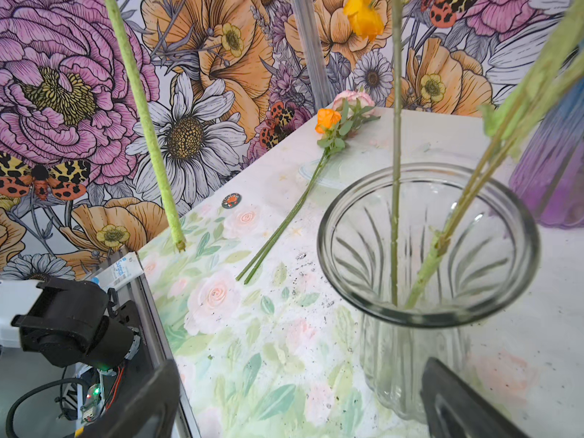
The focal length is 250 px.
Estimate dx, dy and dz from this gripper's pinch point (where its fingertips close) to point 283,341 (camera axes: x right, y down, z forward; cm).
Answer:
(-1.3, 10.3, 23.9)

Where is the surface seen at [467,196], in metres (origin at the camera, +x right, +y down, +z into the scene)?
(0.093, -0.011, 0.127)

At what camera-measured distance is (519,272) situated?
0.092 m

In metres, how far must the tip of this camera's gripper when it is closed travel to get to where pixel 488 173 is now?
0.121

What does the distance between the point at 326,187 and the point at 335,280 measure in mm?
420

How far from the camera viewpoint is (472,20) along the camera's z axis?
45.4cm

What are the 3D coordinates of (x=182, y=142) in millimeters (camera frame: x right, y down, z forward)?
(-280, -180, 647)

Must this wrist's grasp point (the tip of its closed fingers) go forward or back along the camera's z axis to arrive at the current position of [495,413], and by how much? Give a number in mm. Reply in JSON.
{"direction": "back", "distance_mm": 30}

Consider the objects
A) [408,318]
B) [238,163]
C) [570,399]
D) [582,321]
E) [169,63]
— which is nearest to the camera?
[408,318]

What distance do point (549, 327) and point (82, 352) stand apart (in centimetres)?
55.1

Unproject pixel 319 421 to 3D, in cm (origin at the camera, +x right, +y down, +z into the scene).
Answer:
(3.1, 20.6, 25.5)

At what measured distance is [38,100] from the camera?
481mm

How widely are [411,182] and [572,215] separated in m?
0.295

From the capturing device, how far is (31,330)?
283 millimetres

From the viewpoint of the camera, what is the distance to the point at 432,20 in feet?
1.653

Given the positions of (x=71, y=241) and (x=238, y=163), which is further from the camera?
(x=238, y=163)

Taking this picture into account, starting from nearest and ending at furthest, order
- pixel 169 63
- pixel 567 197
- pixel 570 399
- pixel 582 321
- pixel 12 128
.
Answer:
pixel 570 399, pixel 582 321, pixel 567 197, pixel 12 128, pixel 169 63

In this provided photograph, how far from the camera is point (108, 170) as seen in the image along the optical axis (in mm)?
576

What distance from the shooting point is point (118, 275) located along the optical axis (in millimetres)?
556

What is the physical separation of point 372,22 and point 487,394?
41.2cm

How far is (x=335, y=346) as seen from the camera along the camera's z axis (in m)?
0.302

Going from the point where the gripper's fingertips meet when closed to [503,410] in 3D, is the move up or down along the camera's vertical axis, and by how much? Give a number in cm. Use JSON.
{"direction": "down", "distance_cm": 11.1}

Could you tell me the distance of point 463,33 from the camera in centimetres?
47.5

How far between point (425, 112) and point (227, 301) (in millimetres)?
591

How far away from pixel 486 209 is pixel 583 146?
0.253 meters

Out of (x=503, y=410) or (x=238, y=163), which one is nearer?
(x=503, y=410)

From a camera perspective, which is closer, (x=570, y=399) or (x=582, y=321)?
(x=570, y=399)
